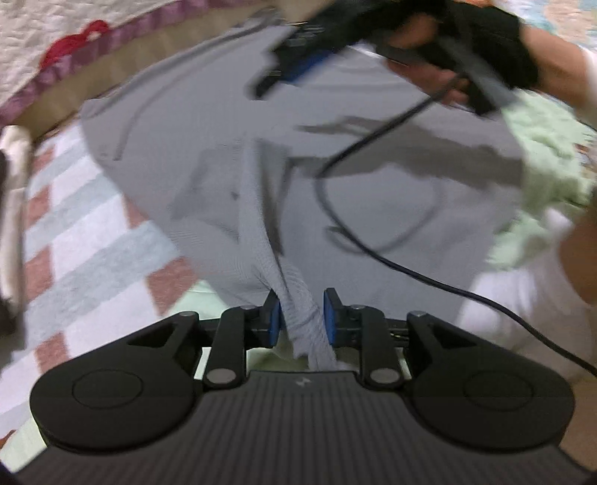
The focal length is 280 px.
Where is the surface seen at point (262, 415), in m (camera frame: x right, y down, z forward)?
(-0.008, 0.039, 0.049)

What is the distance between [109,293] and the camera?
0.792 feet

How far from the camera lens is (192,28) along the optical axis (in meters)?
0.45

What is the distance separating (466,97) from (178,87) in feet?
1.48

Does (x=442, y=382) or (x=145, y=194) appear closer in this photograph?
(x=442, y=382)

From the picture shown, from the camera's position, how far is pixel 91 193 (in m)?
0.31

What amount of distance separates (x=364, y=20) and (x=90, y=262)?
14.43 inches

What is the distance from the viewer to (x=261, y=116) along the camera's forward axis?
0.36 m

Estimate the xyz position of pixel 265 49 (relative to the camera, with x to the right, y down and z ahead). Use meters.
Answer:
(-0.072, -0.370, 0.479)

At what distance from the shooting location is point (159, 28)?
0.40 m

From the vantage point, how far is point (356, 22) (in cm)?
16.0

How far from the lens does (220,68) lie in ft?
1.46

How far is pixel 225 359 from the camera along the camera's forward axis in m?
0.07

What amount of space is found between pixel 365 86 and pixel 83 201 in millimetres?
465

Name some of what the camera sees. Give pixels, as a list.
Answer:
- pale green cloth (540, 156)
- grey garment (298, 321)

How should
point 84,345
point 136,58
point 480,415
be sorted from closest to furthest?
point 480,415
point 84,345
point 136,58

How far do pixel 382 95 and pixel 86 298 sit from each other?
19.53 inches

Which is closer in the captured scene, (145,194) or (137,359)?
(137,359)
